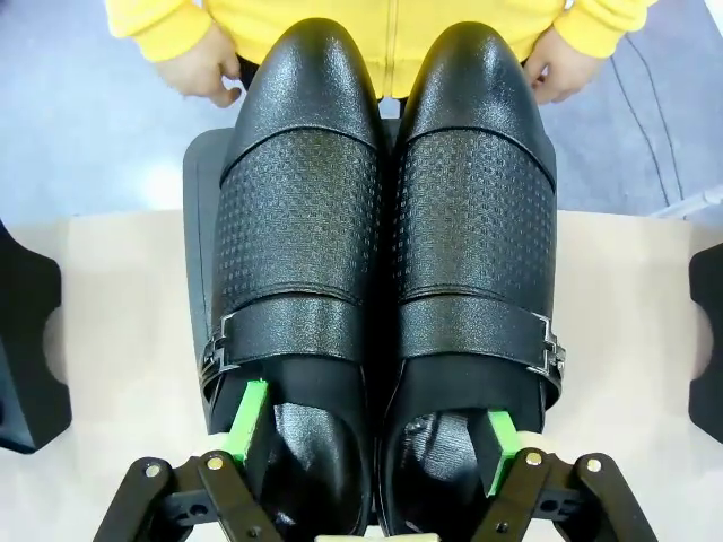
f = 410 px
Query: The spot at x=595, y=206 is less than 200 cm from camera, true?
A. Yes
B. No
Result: A. Yes
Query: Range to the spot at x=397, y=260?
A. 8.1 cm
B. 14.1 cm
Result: B. 14.1 cm
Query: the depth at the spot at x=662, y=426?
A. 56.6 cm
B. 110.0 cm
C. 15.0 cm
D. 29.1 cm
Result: D. 29.1 cm
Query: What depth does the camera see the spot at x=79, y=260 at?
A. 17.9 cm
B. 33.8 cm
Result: B. 33.8 cm
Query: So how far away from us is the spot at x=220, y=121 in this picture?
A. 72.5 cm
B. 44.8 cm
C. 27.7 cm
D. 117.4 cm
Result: D. 117.4 cm
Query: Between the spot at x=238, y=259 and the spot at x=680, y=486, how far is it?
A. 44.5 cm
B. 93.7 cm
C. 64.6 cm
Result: A. 44.5 cm
